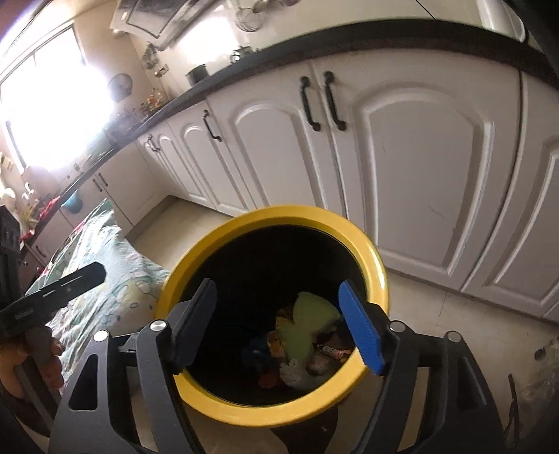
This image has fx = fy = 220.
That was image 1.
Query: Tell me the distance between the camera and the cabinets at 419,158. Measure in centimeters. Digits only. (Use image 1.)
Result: 32.7
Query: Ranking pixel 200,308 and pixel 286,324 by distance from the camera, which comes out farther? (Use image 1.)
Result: pixel 286,324
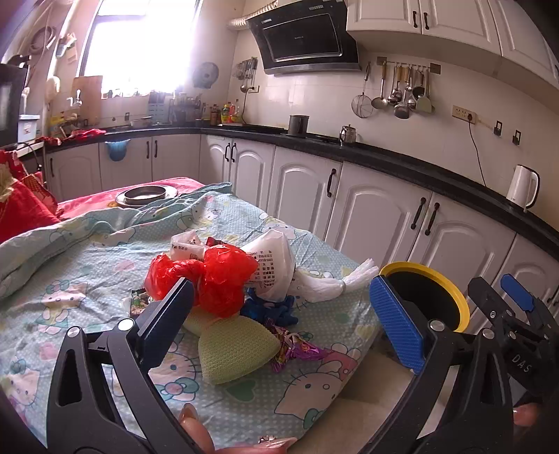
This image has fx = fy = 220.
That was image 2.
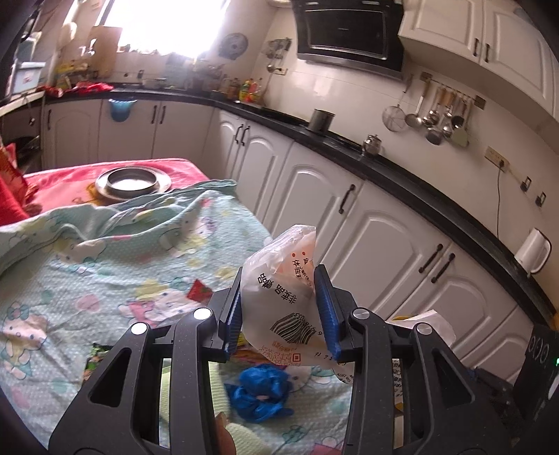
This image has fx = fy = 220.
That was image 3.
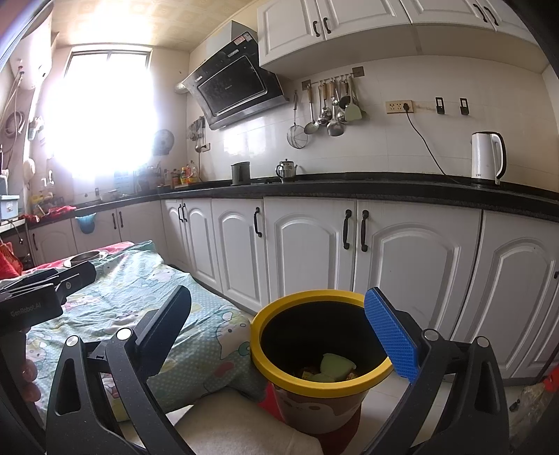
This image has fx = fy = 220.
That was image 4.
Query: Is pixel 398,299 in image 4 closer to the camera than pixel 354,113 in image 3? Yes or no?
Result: Yes.
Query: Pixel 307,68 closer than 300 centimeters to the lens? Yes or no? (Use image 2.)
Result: Yes.
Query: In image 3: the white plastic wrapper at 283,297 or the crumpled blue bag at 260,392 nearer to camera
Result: white plastic wrapper
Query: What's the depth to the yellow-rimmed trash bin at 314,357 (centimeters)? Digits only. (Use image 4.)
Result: 46.8
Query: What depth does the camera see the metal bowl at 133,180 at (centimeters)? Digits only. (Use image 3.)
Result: 44.0
